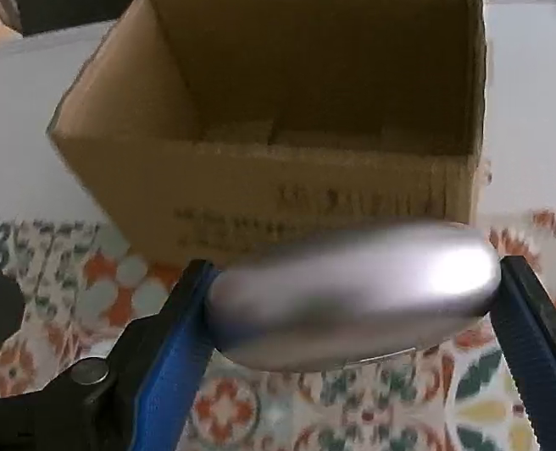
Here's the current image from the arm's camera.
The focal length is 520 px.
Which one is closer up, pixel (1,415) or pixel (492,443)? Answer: Pixel (1,415).
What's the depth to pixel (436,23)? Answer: 29.7 centimeters.
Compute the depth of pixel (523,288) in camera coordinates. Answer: 9.4 centimeters.
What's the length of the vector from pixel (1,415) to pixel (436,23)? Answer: 30.7 centimeters.
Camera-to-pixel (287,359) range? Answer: 10.4 centimeters.
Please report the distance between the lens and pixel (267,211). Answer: 26.5 centimeters.
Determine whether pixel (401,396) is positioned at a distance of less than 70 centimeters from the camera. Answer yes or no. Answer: Yes.
